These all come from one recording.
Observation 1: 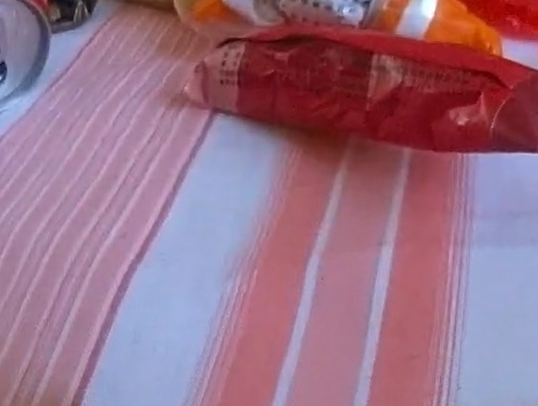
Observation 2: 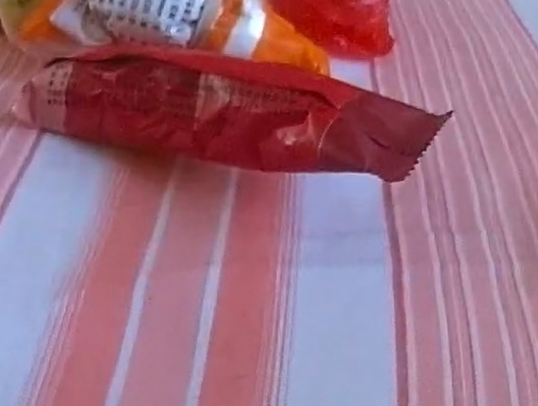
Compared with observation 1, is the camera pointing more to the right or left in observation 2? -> right
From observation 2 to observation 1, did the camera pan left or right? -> left
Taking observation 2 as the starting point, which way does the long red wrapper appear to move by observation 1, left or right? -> right
